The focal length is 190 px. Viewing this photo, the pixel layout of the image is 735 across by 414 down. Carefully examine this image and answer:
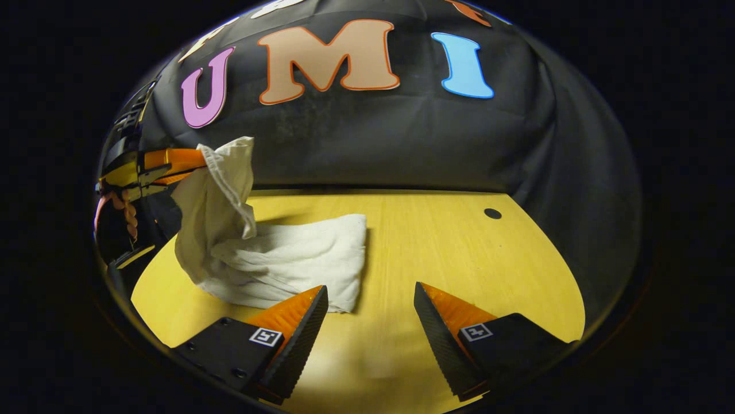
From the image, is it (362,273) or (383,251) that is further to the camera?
(383,251)

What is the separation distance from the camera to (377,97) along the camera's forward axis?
0.364m

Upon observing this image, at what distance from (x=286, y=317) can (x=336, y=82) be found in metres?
0.490

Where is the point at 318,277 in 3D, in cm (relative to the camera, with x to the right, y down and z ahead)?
(-7.5, 11.4, 25.9)

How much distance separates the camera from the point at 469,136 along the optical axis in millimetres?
401

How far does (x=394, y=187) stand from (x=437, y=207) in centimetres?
14.8

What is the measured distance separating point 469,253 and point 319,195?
446 mm

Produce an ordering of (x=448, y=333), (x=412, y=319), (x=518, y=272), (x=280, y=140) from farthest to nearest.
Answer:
(x=280, y=140) > (x=518, y=272) > (x=412, y=319) > (x=448, y=333)

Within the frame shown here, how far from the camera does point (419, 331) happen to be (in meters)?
0.194

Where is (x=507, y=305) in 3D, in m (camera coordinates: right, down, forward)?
(0.226, 0.171, 0.195)

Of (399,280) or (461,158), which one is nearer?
(399,280)

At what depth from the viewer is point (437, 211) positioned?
0.451m

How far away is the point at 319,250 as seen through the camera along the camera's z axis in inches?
11.99

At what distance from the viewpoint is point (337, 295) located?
0.772 feet

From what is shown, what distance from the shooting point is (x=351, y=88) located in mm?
346

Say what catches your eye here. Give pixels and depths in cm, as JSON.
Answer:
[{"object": "yellow table", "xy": [447, 241], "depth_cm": 35.2}, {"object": "black booth wall", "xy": [402, 132], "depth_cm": 41.6}]

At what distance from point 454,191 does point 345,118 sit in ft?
1.328

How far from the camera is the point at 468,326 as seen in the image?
2.93 inches
